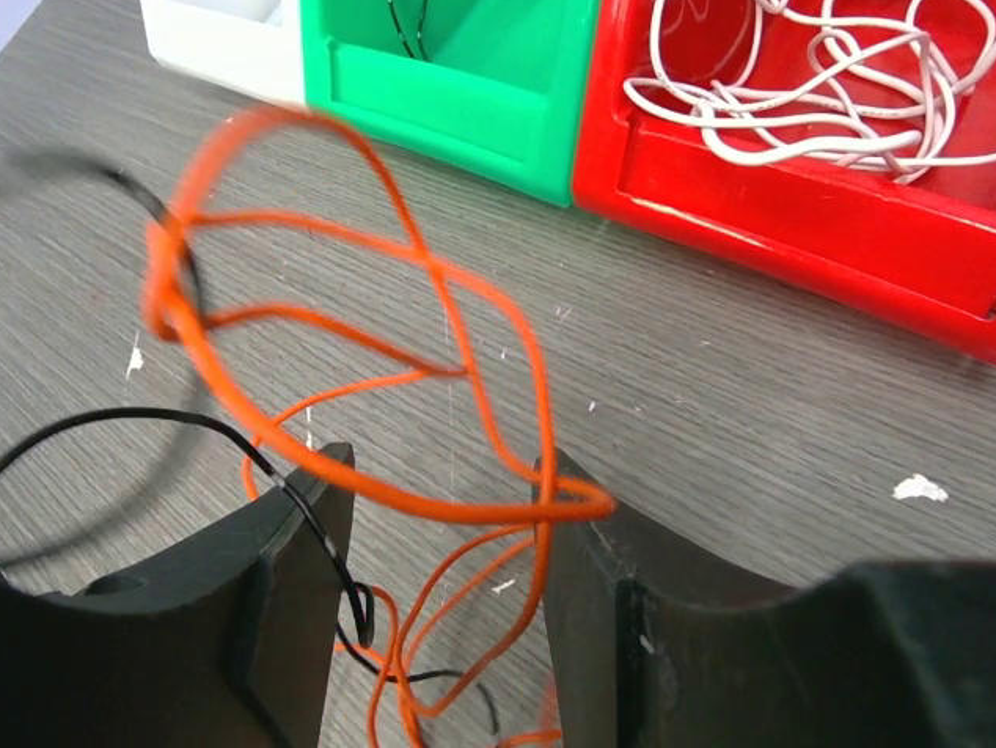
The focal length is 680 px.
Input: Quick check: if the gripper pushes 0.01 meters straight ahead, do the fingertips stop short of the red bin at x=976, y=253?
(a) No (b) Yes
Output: (b)
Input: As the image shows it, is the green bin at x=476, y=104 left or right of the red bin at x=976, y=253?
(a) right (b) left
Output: (b)
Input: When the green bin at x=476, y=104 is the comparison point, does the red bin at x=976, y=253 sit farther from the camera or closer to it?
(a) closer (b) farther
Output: (a)
